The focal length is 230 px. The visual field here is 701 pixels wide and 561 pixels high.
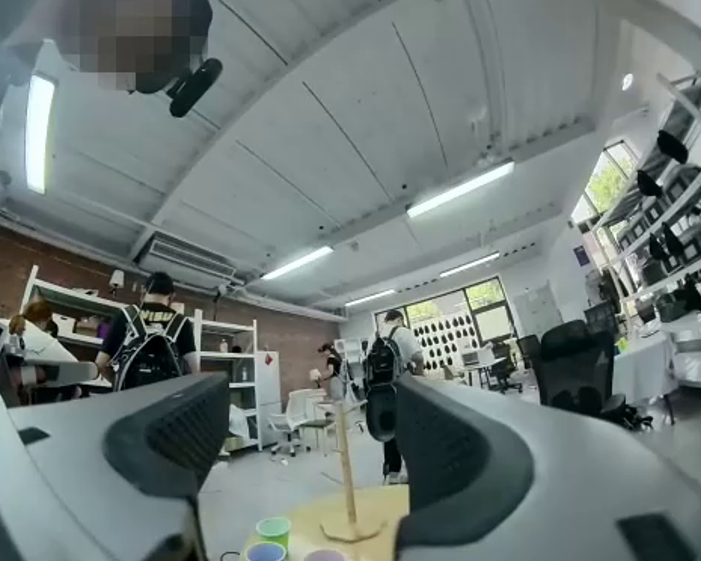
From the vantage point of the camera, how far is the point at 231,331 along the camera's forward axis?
3414 mm

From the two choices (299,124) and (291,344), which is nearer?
(299,124)

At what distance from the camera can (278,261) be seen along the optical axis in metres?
3.768

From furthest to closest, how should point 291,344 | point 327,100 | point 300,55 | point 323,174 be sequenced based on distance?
point 291,344 → point 323,174 → point 327,100 → point 300,55

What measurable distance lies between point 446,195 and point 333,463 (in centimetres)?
333.5

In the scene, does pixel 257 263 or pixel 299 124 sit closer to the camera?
pixel 299 124

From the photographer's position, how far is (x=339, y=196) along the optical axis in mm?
2553

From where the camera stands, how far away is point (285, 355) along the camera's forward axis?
191.20 inches

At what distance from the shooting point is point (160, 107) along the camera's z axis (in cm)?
108.1

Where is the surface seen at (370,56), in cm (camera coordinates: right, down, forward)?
(20.7, -154.0, 119.2)

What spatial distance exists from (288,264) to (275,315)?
2273mm

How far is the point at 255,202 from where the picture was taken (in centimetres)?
235.8

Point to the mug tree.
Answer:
(348, 484)

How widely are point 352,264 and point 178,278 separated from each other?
307.6 centimetres

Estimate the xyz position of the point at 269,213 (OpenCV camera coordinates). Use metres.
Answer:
(-0.980, -0.821, 2.582)

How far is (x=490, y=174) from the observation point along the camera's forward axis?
2.024 m

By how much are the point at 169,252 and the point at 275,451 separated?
3179 millimetres

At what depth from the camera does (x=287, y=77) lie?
3.623 feet
